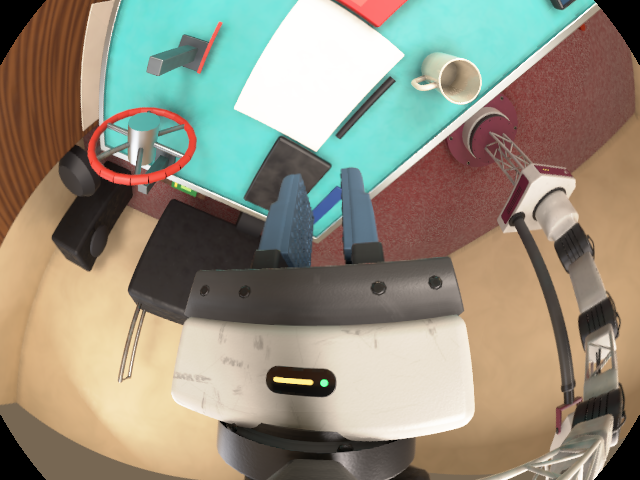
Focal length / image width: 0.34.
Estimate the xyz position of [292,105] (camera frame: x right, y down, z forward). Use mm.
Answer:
(-57, -279, 395)

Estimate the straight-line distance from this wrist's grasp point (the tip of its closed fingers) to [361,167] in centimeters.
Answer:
44.0

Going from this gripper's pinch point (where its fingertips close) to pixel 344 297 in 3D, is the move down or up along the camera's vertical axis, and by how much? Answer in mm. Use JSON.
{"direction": "down", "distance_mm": 43}

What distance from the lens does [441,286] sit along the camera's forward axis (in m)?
0.058

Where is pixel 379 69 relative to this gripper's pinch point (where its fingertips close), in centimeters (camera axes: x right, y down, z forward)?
(11.0, -30.0, 19.2)

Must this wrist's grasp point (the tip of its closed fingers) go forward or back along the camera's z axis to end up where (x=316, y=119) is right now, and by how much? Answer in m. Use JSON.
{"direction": "forward", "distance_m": 0.293}

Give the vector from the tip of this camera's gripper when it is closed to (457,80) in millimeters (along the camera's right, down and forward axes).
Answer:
(274, -296, 170)

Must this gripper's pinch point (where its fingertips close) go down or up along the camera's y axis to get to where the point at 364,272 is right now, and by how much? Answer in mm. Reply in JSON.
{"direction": "down", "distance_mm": 36}

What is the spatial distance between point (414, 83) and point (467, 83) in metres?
0.112

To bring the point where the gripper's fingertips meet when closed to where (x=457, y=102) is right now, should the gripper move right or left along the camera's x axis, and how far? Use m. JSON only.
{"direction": "right", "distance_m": 0.238}

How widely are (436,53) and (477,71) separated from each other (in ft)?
0.297

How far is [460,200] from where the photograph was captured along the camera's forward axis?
149.9 cm

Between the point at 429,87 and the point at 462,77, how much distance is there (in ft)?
0.359

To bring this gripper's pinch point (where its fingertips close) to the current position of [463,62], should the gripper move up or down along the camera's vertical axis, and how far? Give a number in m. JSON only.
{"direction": "up", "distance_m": 0.288}

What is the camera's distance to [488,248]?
1.732 meters

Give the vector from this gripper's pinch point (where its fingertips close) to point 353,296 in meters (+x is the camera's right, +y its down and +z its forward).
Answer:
(0.006, 0.043, -0.067)

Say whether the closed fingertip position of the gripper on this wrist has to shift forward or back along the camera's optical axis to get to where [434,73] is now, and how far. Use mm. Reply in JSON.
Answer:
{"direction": "forward", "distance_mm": 132}

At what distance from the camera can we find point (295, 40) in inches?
11.06

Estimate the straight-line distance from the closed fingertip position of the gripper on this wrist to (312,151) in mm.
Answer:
411

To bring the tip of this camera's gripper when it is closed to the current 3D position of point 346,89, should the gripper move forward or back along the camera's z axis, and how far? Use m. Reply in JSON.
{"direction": "forward", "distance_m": 0.234}
